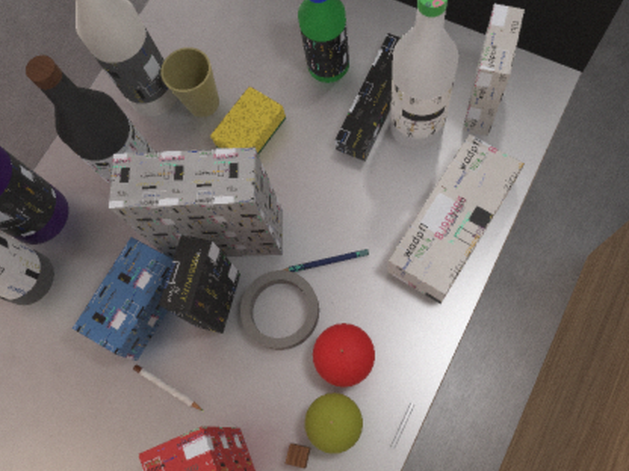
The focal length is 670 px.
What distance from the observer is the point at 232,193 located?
27.87 inches

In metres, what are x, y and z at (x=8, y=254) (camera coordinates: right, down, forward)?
(-0.369, 0.023, 0.819)

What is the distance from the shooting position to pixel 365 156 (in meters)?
0.920

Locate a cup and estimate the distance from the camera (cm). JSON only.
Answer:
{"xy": [188, 76], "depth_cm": 95.7}

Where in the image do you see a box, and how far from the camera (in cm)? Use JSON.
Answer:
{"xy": [454, 218], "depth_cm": 83.8}

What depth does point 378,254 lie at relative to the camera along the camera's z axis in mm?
900

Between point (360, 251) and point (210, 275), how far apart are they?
217 millimetres

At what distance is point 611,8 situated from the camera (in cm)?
99.6

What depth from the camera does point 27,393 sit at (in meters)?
0.891

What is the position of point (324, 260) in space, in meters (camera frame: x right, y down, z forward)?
(0.013, 0.033, 0.895)

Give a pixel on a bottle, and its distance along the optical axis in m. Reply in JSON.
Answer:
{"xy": [86, 118], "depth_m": 0.748}

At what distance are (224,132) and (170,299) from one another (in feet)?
0.948

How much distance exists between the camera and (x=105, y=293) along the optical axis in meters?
0.843

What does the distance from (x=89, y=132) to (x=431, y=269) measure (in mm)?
433

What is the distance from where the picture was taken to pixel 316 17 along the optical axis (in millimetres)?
842

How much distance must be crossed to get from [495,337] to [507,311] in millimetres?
68

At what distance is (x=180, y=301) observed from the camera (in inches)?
29.05
